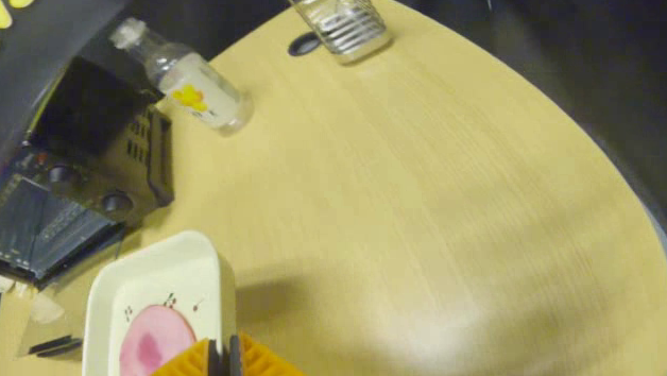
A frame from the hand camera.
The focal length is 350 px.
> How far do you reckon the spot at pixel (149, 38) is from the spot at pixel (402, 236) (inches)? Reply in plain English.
Straight-line distance, the spot at pixel (149, 38) to the spot at pixel (402, 236): 12.7 in.
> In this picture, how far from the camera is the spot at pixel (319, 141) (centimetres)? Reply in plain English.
The spot at pixel (319, 141) lies at roughly 33.7 cm from the camera.
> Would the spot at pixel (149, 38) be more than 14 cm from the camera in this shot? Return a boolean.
true
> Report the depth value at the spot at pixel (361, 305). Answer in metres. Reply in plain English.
Seen from the camera, the spot at pixel (361, 305) lies at a depth of 0.233 m.
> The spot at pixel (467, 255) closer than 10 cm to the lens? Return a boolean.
false
